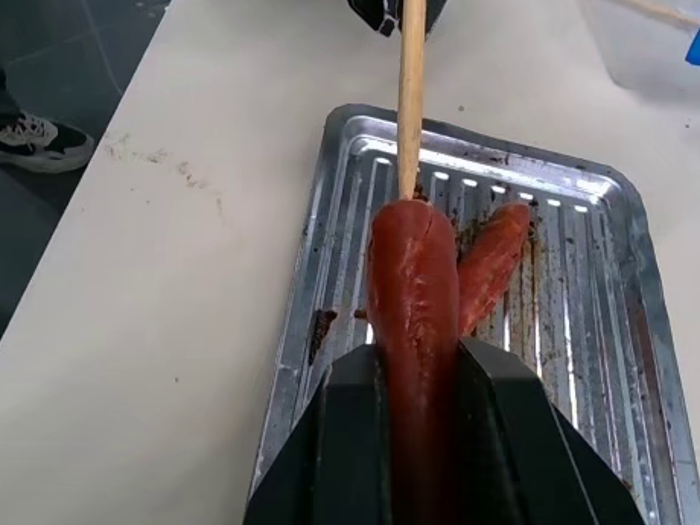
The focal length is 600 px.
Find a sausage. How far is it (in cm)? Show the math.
Pixel: (487, 265)
Edge pixels: (466, 257), (510, 277)
Apparent size = sqrt((510 - 466)^2 + (277 - 257)^2) = 48 px
Actual size: about 1.7 cm
Depth = focal length * actual size / apparent size = 600 * 1.7 / 48 = 21.2 cm
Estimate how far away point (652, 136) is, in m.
0.291
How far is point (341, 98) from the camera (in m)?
0.253
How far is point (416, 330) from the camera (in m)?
0.090
